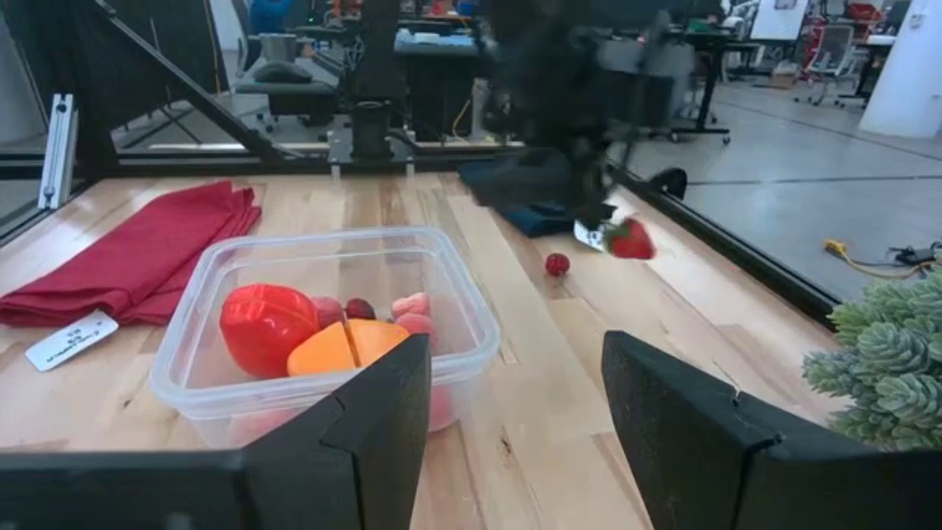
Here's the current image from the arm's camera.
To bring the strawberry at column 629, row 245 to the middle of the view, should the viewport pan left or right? right
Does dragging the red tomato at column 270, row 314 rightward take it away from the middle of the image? no
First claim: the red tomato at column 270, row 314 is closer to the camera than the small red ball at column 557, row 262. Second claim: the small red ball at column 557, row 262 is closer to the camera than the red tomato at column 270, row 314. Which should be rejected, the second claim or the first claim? the second claim
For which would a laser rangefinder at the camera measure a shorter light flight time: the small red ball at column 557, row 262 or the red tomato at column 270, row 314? the red tomato
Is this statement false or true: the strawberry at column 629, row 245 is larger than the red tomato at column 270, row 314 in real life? false
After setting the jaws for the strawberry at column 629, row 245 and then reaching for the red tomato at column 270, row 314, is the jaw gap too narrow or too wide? too narrow
